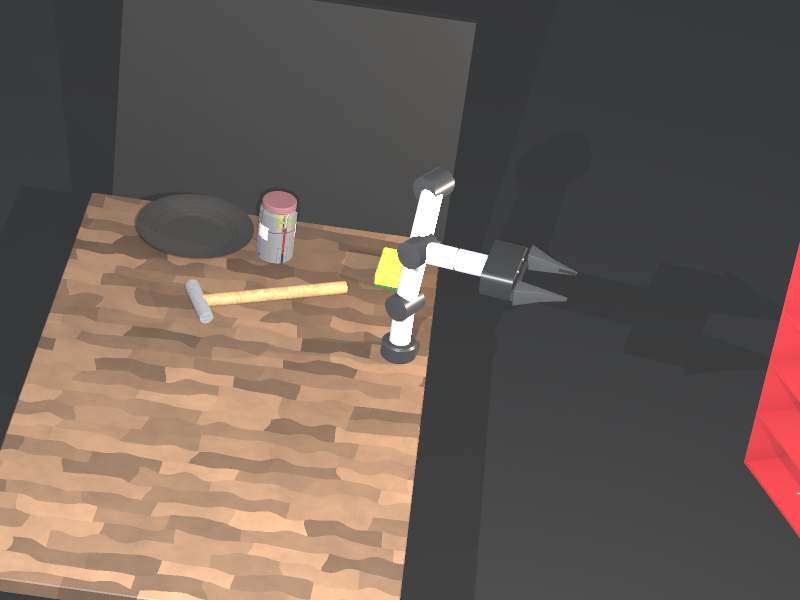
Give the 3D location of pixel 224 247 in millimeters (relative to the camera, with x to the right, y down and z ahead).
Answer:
(-350, -105, 4672)

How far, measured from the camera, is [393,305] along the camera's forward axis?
4365mm

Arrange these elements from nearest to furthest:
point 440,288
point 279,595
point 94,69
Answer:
point 279,595 → point 440,288 → point 94,69

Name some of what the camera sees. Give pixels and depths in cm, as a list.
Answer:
- hammer (256, 295): 452.2 cm
- plate (195, 226): 472.8 cm

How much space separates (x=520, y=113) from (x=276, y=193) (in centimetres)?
263.6

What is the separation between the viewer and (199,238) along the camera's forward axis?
469.3 centimetres

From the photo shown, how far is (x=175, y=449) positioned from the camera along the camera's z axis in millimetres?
4136

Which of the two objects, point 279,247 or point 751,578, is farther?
point 751,578

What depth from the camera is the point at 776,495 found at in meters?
5.732

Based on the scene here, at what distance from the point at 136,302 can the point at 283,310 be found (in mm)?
282

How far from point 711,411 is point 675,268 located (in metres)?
0.657

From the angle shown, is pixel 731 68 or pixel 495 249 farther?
pixel 731 68

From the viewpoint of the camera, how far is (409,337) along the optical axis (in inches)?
173.80

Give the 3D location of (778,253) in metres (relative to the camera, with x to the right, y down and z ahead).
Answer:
(1.077, -0.132, 6.671)

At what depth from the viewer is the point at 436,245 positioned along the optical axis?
413.7 centimetres

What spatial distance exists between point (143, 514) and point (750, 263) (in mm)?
3025

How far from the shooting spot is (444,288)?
632.5cm

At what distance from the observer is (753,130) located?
724.6cm
